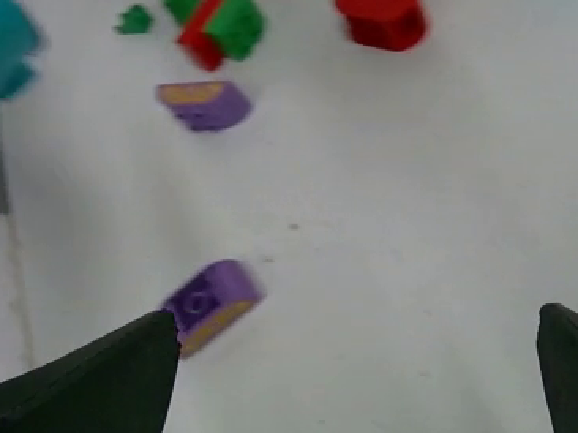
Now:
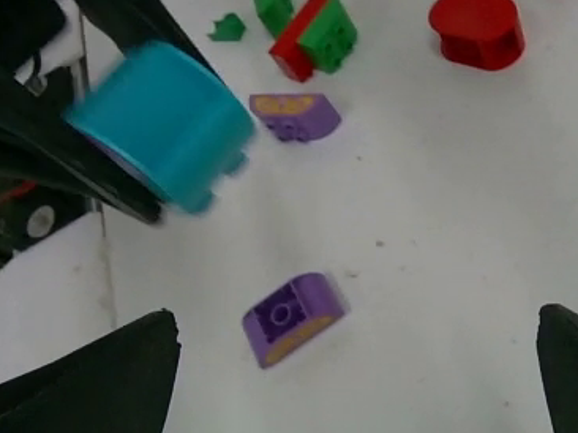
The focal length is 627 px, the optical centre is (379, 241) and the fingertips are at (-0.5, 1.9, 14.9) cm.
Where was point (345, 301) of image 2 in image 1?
[261, 286]
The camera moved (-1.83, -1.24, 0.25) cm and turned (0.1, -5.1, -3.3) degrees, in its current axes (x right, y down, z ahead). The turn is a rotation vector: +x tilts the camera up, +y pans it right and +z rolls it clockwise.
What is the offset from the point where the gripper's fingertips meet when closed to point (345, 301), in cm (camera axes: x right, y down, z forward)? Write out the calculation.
Same point in image 1: (261, 286)
Lens distortion: small
Corrected for the turn = (261, 286) rotated by (-0.1, 5.1, 3.3) degrees = (316, 281)
Shift in x = 316 - 345 = -29 px
Pixels from centre = 316 - 379 = -63 px
Depth = (focal length × move right - pixels from centre × move ahead) / shift = (627 × (-1.83) - (-63) × 0.25) / (-29) = (-1147.41 - (-15.75)) / (-29) = -1131.66 / (-29) = 39.0 cm
Right of the camera = (x - centre x) × depth / focal length = (345 - 379) × 39.0 / 627 = -2.1 cm
Down from the camera = (y - centre y) × depth / focal length = (301 - 241) × 39.0 / 627 = 3.7 cm
Offset = (right, down, depth) - fingertips = (-2.1, 3.7, 39.0) - (-0.5, 1.9, 14.9) = (-1.6, 1.8, 24.1) cm
Would closing now pinch that exact spot? no
